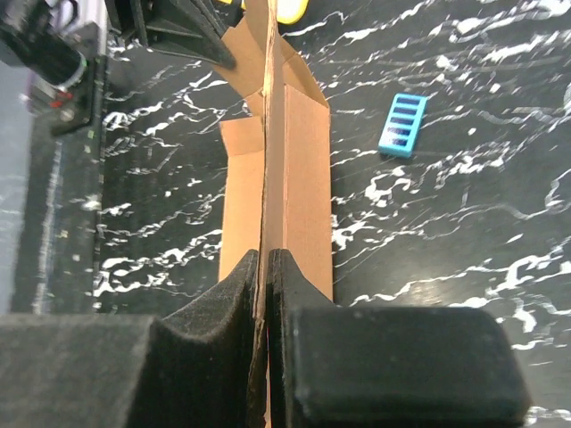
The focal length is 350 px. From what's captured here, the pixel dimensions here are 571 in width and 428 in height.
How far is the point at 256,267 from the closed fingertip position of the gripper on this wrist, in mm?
23

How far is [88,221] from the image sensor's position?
1.391ft

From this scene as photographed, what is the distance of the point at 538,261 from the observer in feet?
0.871

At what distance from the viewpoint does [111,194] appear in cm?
42.3

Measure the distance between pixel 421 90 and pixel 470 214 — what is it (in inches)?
5.26

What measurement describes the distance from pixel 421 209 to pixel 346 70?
17.5cm

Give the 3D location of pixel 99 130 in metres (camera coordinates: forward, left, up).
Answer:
(0.472, 0.253, 0.118)

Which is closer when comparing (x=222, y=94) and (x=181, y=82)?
(x=222, y=94)

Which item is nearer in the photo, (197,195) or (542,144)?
(542,144)

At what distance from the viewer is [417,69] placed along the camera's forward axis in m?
0.350

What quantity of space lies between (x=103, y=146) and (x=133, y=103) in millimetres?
69

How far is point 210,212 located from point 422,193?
21.1cm

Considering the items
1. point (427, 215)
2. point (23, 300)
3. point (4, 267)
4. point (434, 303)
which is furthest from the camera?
point (4, 267)

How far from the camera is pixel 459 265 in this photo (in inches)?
11.10

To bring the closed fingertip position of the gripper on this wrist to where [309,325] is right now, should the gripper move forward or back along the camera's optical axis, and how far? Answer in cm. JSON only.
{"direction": "back", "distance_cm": 10.9}

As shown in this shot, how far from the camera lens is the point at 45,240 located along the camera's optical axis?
0.434 m

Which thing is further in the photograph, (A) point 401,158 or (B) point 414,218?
(A) point 401,158

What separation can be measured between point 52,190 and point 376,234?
0.420m

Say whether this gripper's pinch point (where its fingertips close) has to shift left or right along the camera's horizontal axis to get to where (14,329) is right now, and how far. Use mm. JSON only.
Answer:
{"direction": "left", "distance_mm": 18}

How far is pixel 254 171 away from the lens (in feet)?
1.190

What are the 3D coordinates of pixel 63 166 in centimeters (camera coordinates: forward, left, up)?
(47.0, 30.1, 6.9)

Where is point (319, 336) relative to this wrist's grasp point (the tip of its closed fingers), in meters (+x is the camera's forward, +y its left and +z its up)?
(-0.111, -0.012, 0.004)

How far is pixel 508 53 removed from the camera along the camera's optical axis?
0.327 m

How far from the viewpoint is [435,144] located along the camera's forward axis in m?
0.320

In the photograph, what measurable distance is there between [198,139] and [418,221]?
0.851 ft

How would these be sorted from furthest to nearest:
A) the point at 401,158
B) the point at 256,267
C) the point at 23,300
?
the point at 23,300
the point at 401,158
the point at 256,267

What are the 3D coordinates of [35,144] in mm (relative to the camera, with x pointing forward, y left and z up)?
(503, 364, 106)
